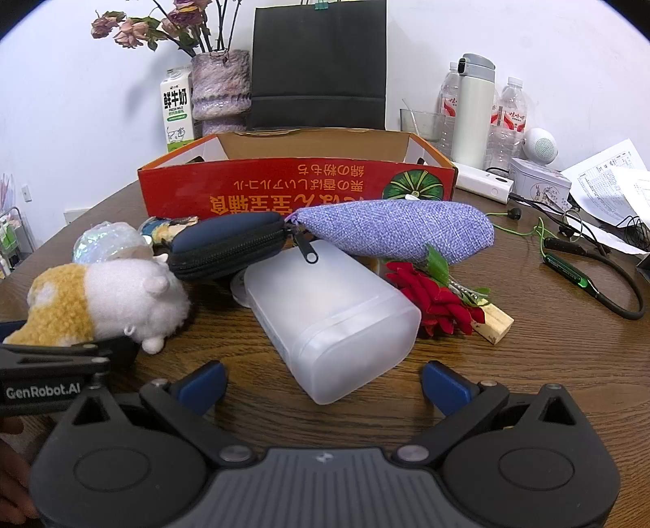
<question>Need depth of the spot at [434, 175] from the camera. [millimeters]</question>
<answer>249 millimetres.</answer>
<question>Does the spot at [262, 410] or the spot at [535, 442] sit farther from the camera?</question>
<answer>The spot at [262, 410].</answer>
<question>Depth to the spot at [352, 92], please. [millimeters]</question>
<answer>440 millimetres.</answer>
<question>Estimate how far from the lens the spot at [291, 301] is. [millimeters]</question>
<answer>148 millimetres.</answer>
